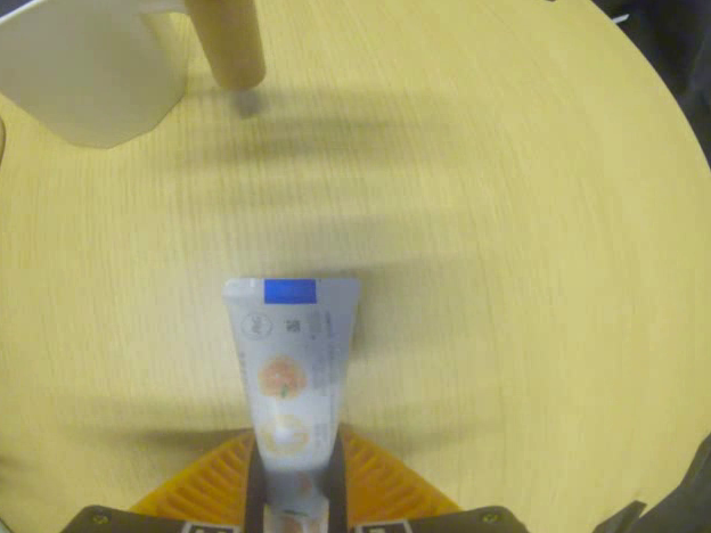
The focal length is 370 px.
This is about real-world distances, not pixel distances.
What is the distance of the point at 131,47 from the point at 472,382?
203 millimetres

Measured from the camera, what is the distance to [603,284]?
0.18 metres

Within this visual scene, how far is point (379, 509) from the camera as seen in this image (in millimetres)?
82

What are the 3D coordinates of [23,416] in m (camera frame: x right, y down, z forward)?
(-0.150, 0.081, 0.102)

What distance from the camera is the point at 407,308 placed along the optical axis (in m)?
0.15

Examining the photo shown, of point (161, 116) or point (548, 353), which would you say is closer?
point (161, 116)

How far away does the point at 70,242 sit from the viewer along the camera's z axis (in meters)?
0.12

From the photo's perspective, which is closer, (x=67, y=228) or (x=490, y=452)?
(x=67, y=228)

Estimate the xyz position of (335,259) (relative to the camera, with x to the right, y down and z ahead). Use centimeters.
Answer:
(-0.8, -0.3, 14.5)

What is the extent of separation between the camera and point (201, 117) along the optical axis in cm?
14.4

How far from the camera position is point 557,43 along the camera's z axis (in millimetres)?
229

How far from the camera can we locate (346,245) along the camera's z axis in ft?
0.48

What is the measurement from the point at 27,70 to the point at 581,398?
292mm

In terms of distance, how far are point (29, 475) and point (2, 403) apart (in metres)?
0.05

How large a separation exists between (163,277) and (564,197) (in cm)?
20.6

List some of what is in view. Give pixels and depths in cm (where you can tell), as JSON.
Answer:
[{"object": "white toothpaste tube", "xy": [291, 362]}, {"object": "cup", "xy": [79, 43], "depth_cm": 6.8}]

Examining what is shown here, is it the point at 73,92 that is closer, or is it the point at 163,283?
the point at 73,92

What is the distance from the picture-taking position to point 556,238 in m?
0.17
